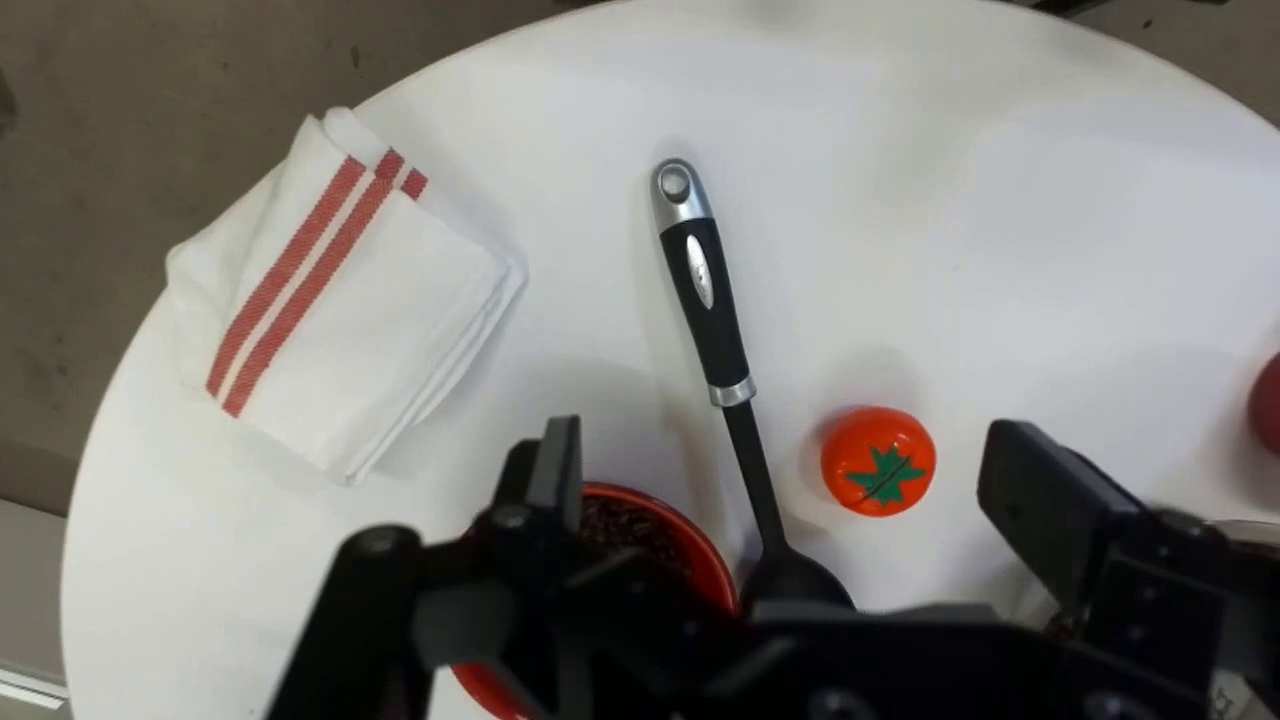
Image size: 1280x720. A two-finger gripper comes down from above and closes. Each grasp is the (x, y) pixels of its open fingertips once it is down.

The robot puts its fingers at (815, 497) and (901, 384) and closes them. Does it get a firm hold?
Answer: Yes

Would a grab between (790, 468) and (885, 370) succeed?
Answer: No

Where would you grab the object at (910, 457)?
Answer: [[808, 489], [934, 410]]

